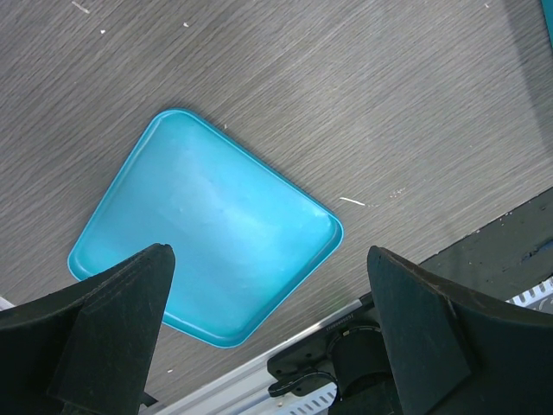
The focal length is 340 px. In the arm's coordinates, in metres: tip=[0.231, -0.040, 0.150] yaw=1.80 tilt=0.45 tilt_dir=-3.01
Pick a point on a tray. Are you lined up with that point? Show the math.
Tray: pixel (246, 233)
Going straight down, the gripper lands at: (262, 162)
Offset right in the picture ≈ -0.015 m
Offset up in the picture ≈ -0.067 m
Picture right, in the arm's axes = (cos(yaw), sin(yaw)) = (cos(1.80), sin(1.80)) = (-0.227, 0.974)
Picture up, in the arm's axes = (-sin(yaw), cos(yaw)) = (-0.974, -0.227)
Move = offset right × picture right + offset up × picture up = -0.015 × (-0.227, 0.974) + (-0.067) × (-0.974, -0.227) = (0.069, 0.001) m
Target = tip + move = (0.231, -0.040) + (0.069, 0.001) = (0.300, -0.039) m
Length of the move = √(0.069² + 0.001²) = 0.069 m
Lined up (within 0.02 m)? 0.069 ≥ 0.02, so no
